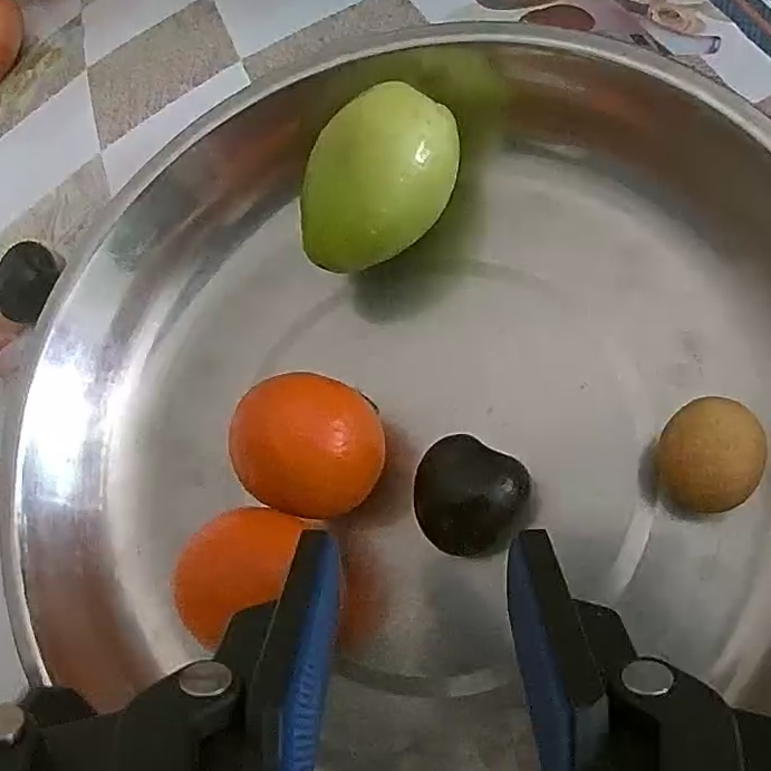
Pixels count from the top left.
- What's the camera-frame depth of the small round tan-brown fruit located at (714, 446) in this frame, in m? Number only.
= 0.135
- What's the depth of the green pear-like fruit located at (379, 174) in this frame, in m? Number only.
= 0.165
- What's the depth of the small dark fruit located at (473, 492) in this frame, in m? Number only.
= 0.147
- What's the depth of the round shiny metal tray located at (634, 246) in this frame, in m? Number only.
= 0.173
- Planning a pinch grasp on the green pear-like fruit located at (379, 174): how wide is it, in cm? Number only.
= 3.8
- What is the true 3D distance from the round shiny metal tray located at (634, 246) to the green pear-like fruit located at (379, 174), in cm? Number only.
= 6.9
